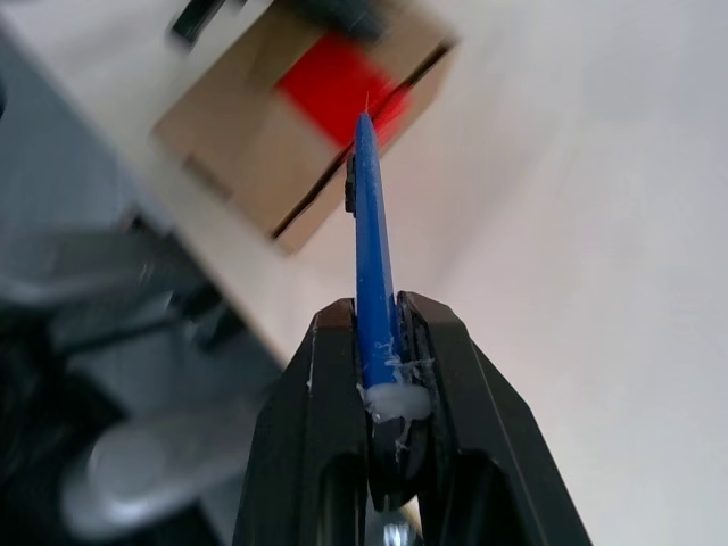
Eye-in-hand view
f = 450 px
Question: Measure the spot at pixel 89,504 to the cutter at 370,228, straight line. Use meters. Return JSON.
Answer: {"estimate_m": 0.397}

Question: Measure the spot at pixel 437,357 to the spot at pixel 371,342, straight line. Use meters. Return JSON.
Answer: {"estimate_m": 0.011}

Question: Measure the spot at pixel 371,455 to the spot at pixel 477,365, straight line. Use meters. Return JSON.
Answer: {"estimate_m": 0.020}

Question: Measure the spot at pixel 222,60 to the spot at pixel 308,240, straight line. Use meters. Return JSON.
Answer: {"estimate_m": 0.110}

Question: Depth to the spot at pixel 222,60, please. Use meters. Return JSON.
Answer: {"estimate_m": 0.240}

Question: Which object lies further away from the lens, the spot at pixel 371,455 or the cutter at 370,228? Return JSON.
Answer: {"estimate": "cutter at 370,228"}

Question: Find the depth of the spot at pixel 89,504. Use meters. Return JSON.
Answer: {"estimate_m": 0.360}

